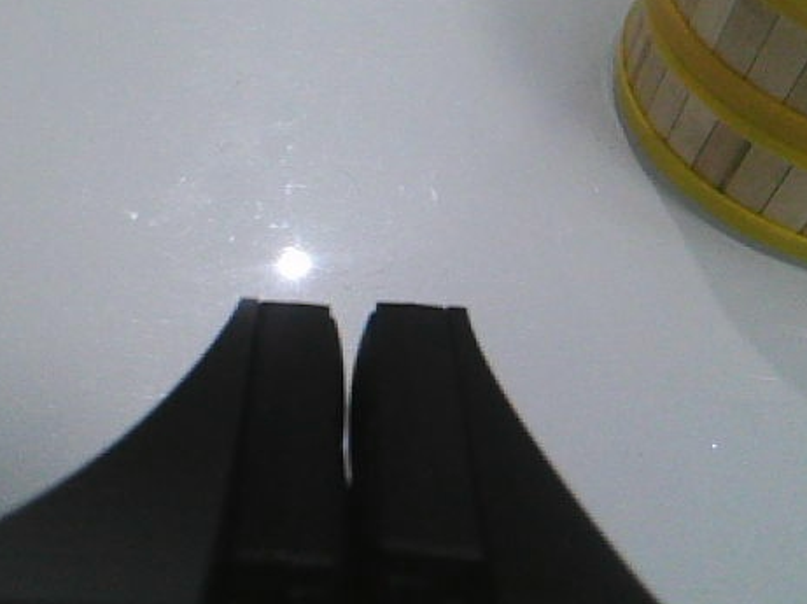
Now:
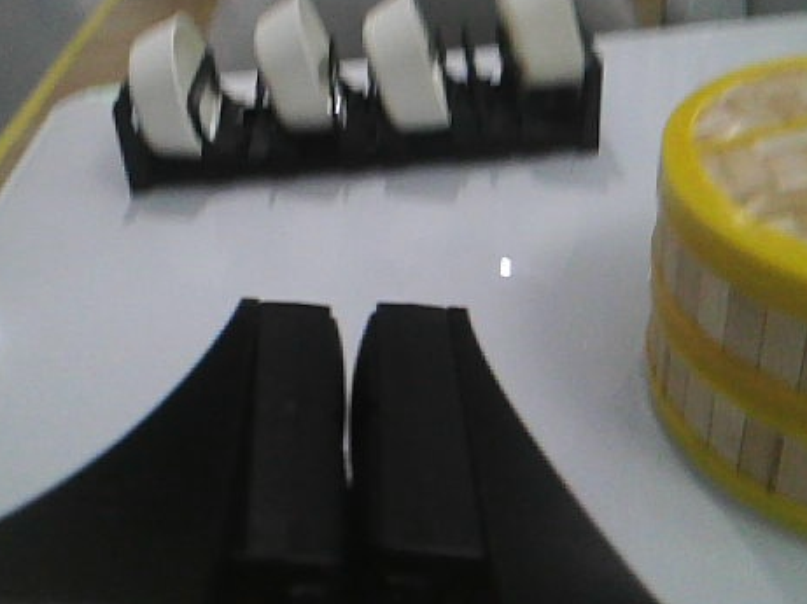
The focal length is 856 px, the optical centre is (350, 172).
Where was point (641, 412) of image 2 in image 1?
[602, 101]
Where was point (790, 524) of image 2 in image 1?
[729, 222]
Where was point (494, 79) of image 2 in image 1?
out of view
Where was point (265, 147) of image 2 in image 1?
out of view
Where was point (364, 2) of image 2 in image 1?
out of view
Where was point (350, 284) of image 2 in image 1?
out of view
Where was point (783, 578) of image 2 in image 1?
[710, 270]
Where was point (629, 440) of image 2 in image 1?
[586, 128]
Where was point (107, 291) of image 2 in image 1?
out of view
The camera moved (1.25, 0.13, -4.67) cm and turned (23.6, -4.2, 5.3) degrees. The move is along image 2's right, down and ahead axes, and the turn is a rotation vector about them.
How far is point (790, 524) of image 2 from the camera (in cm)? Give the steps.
In image 1: (729, 222)
Lens distortion: small
With the camera's turn undone = (729, 222) rotated by (-23.6, 4.2, -5.3) degrees = (877, 570)
Disparity in x = 877 - 790 = 87 px
Pixels from centre = 877 - 350 = 527 px
Depth = (focal length · move right - pixels from centre · move ahead) / disparity = (856 · 1.25 - 527 · (-4.67)) / 87 = (1070 - (-2461.09)) / 87 = 3531.09 / 87 = 40.6 cm
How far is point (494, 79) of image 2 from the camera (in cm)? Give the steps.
In image 1: out of view, so can't triangulate
Depth ≈ 83.4 cm
